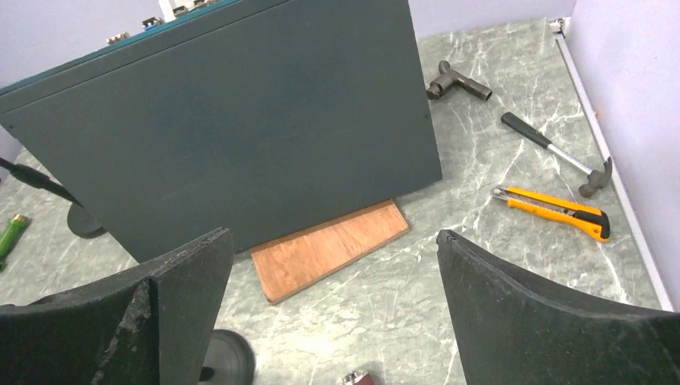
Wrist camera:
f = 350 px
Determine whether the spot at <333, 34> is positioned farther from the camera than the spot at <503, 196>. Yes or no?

No

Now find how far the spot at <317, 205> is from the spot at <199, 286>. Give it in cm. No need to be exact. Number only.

36

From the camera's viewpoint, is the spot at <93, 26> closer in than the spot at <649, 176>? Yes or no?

No

